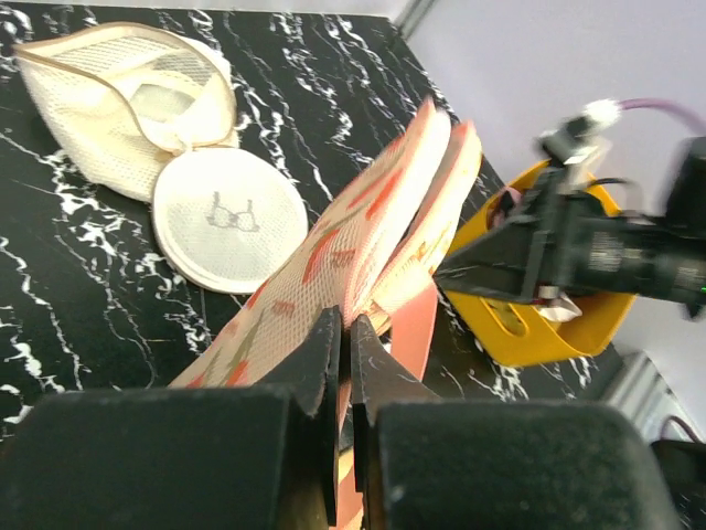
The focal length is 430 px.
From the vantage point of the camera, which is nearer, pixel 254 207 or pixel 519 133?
pixel 254 207

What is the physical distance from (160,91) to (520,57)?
565mm

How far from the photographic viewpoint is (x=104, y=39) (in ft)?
1.32

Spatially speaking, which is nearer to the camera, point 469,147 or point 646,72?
point 469,147

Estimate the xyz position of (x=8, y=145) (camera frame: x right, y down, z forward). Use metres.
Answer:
(-0.307, -0.110, 0.377)

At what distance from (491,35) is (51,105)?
2.184 feet

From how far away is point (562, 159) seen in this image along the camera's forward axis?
0.35 meters

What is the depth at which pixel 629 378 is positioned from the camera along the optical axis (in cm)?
67.2

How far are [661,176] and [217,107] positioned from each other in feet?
2.03

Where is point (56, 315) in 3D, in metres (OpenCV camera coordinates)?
(-0.238, 0.037, 0.340)

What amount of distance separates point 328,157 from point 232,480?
0.55m

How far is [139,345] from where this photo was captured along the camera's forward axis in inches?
14.17

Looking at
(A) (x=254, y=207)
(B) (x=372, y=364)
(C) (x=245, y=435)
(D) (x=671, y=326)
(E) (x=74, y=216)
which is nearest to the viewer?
(C) (x=245, y=435)

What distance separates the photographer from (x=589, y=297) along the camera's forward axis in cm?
57.5

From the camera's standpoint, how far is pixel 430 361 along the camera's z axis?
500 millimetres

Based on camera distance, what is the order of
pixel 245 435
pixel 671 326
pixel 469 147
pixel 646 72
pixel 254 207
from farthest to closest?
pixel 671 326 → pixel 646 72 → pixel 254 207 → pixel 469 147 → pixel 245 435

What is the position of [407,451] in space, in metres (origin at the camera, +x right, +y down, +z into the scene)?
(0.004, 0.014, 0.034)

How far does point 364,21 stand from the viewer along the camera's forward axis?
2.443 ft

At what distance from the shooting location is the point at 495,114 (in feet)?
2.52

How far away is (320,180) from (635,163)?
1.575 feet

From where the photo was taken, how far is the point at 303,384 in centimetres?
7.9

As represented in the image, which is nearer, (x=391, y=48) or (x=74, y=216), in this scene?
(x=74, y=216)

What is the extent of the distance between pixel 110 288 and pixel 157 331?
54 mm
